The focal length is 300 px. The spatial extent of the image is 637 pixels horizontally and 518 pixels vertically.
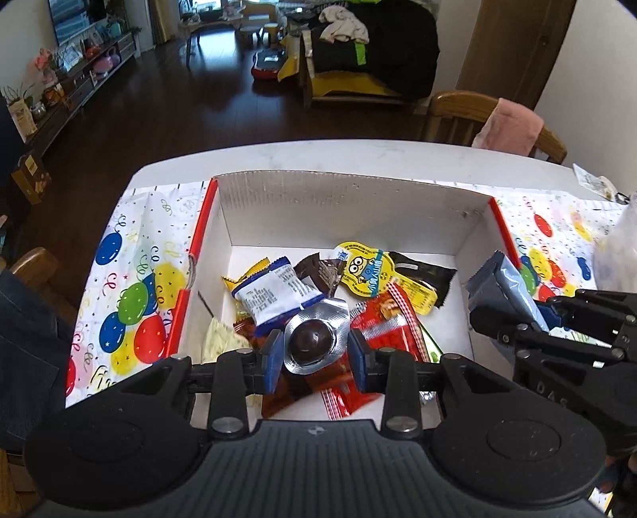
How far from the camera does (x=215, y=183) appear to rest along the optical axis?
0.835ft

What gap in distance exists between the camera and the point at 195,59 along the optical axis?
98.59 inches

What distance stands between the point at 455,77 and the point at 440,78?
0.12 m

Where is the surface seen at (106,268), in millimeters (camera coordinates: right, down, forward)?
(-268, 4, 314)

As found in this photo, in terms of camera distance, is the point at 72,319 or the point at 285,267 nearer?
the point at 285,267

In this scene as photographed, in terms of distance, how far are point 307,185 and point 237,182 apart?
0.212ft

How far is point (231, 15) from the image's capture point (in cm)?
217.6

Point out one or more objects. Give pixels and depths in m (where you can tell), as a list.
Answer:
- blue packet (503,290): 0.152 m
- clear plastic bag (619,255)
- yellow cartoon packet (364,269): 0.309 m
- balloon-print cloth (135,287): 0.303 m
- dark chocolate ball (316,337): 0.154 m
- white table (358,155): 0.444 m

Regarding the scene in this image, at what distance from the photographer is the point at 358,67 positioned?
147.5cm

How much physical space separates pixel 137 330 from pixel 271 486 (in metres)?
0.30

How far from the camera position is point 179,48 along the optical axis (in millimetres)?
2783

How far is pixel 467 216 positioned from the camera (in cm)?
29.0

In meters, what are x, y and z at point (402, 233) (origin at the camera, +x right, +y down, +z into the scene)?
(0.096, -0.035, 0.319)

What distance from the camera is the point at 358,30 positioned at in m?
1.27

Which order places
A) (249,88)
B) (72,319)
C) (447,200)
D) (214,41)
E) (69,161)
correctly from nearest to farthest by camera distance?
(447,200) → (72,319) → (69,161) → (249,88) → (214,41)

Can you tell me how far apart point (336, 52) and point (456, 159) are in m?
1.37

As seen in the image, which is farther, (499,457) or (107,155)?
(107,155)

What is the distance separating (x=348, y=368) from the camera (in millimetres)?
232
